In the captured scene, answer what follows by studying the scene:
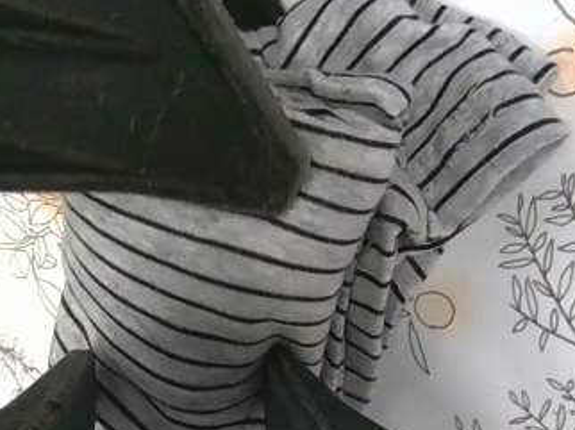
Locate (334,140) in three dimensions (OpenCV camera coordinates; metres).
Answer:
(0.008, -0.012, 0.121)

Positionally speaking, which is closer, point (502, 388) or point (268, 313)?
point (268, 313)

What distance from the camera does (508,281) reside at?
0.481ft

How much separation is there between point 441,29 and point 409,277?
50 millimetres

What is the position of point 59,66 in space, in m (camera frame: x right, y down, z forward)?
(-0.032, -0.021, 0.096)

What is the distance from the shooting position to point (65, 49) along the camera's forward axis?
3.71 inches

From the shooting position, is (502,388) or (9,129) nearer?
(9,129)

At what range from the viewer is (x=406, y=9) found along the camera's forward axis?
150mm

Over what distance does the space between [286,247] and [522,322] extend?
0.054 meters

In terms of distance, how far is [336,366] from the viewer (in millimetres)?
152

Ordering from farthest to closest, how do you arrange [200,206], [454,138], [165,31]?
[454,138] → [200,206] → [165,31]

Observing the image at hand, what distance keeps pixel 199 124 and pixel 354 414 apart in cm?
4.9

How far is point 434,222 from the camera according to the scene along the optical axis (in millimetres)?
144

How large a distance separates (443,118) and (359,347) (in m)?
0.050

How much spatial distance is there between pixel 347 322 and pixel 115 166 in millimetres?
66

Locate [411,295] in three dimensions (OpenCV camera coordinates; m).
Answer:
(0.026, 0.017, 0.153)

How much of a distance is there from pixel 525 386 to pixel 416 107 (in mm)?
60

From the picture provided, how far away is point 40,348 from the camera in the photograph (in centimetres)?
20.3

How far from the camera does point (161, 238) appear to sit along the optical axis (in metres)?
0.122

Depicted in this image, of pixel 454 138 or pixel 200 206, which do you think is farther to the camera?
pixel 454 138

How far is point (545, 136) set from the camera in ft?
0.449

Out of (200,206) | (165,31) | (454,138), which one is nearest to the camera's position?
(165,31)

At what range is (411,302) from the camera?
15.5 centimetres
